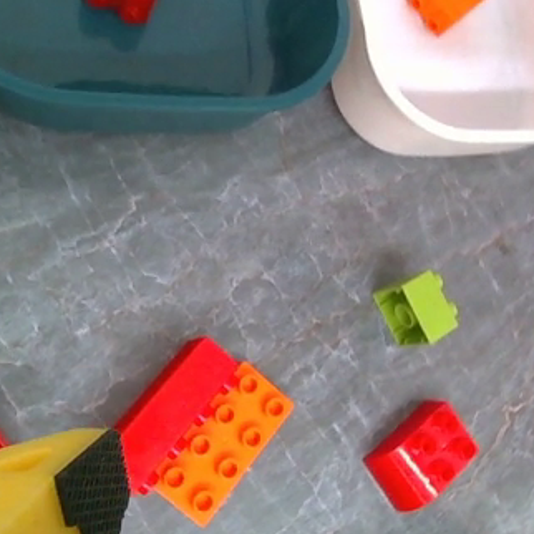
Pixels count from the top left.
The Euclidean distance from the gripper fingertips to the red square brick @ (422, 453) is 23.0 cm.
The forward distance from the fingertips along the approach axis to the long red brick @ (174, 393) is 13.0 cm.
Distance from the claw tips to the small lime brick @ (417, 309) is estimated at 21.9 cm.
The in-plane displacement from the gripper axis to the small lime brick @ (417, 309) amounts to 2.7 cm to the right and 10.1 cm down.
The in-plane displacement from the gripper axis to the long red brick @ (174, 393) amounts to 7.2 cm to the left and 10.0 cm down.
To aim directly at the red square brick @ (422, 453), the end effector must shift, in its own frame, down.
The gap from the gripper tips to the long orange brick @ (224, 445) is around 20.4 cm.
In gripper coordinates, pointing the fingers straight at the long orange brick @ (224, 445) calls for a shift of 5.8 cm to the left and 13.7 cm down.
